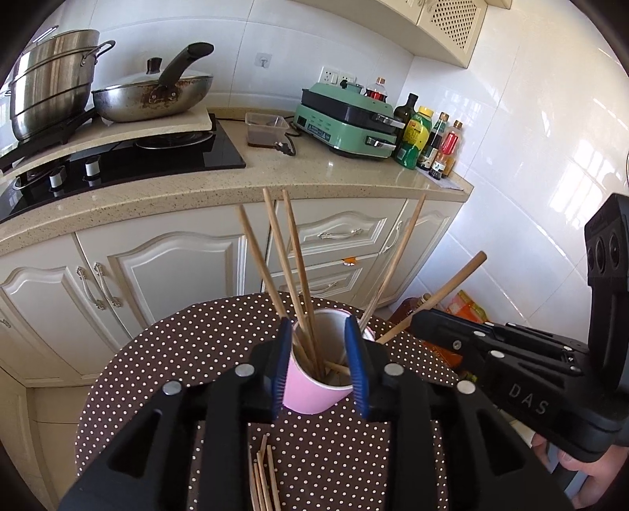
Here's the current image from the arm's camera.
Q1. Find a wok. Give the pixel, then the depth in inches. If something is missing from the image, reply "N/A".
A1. (153, 94), 11 in

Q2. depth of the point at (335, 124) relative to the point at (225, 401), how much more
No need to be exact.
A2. Estimated 21 in.

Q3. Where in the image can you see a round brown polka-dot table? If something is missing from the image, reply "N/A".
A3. (157, 354)

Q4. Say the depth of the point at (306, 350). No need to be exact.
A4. Somewhere near 8 in.

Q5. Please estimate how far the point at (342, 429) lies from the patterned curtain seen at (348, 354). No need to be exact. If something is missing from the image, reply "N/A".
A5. N/A

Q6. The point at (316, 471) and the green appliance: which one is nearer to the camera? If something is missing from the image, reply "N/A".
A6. Closer: the point at (316, 471)

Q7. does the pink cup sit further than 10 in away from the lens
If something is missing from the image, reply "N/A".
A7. No.

